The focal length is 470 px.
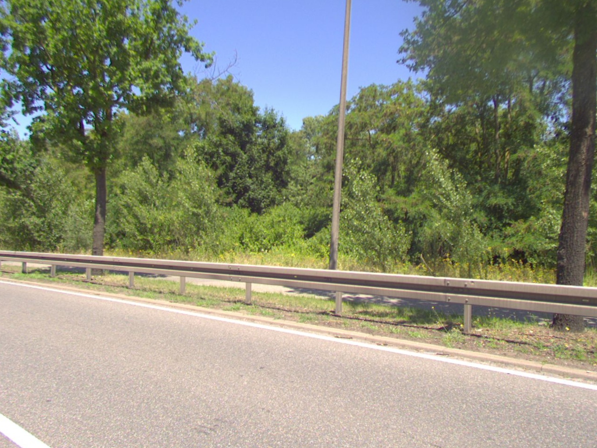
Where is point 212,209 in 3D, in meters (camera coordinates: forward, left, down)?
(21.76, 4.02, -0.66)

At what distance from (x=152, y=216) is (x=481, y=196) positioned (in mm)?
15650

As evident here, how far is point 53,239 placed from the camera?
2760 centimetres

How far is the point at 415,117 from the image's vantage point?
68.2 feet

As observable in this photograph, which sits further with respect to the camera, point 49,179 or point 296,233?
point 49,179

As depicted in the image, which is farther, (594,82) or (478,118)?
(478,118)

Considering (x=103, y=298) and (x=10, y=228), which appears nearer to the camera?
(x=103, y=298)

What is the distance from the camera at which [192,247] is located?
21.2 metres

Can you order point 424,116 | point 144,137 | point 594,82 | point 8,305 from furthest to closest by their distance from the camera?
point 144,137 > point 424,116 > point 8,305 > point 594,82

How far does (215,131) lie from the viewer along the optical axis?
35.7m

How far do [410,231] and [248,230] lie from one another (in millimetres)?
9217

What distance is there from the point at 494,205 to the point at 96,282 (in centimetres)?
1405

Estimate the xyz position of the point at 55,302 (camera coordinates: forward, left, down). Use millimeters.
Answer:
(9327, 4882, 1529)

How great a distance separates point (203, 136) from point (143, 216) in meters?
12.6

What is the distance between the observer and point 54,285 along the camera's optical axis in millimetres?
11791

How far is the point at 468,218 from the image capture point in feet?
43.2

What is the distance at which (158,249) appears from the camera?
24.3 metres

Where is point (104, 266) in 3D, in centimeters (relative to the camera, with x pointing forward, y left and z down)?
(1112, 464, 99)

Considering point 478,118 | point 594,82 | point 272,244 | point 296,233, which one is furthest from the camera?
point 296,233

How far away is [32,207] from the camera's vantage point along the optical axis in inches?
1084

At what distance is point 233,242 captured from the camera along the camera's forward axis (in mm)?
23487

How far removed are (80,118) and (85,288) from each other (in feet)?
15.0

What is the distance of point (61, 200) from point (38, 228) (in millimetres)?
2844
